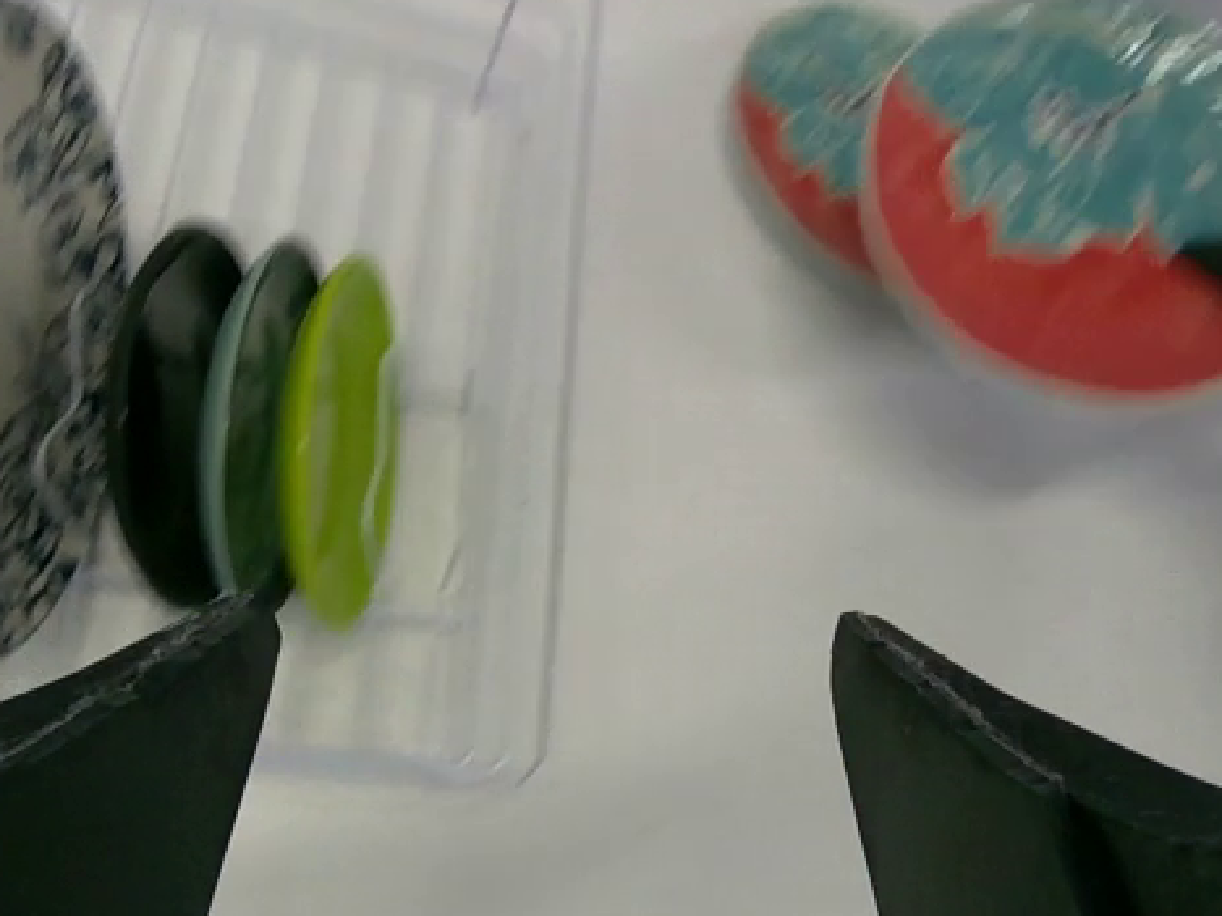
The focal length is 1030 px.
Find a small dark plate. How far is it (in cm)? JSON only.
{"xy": [179, 297], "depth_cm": 35.8}
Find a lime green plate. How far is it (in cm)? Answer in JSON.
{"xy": [341, 406], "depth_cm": 37.7}
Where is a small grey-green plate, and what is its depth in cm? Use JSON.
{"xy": [270, 302], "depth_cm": 35.6}
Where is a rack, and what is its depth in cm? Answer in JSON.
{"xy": [375, 92], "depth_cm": 56.0}
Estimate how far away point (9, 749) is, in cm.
8.9
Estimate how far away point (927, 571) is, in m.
0.591
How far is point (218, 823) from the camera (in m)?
0.131
